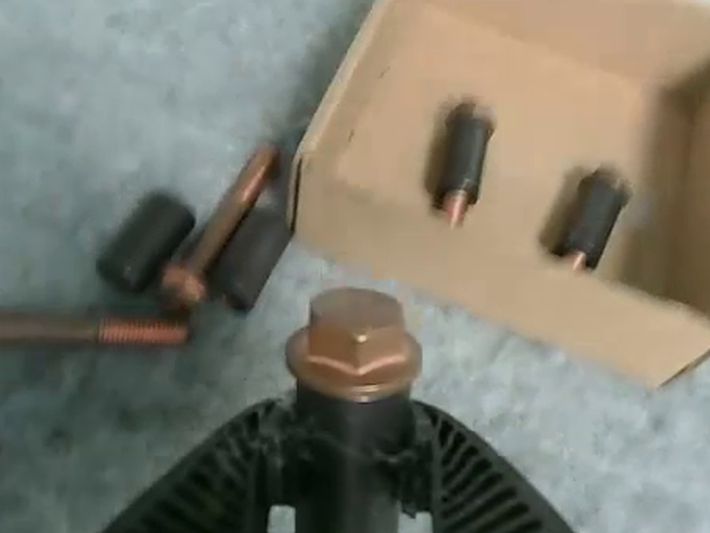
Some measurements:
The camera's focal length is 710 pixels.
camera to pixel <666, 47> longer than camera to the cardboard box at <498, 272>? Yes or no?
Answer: yes
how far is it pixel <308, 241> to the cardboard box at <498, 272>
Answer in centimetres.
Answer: It comes to 7 centimetres.
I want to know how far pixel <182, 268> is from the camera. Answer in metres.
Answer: Approximately 0.24 metres.
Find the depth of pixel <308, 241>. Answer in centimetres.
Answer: I'd estimate 26 centimetres.
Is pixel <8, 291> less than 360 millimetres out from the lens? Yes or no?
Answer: yes
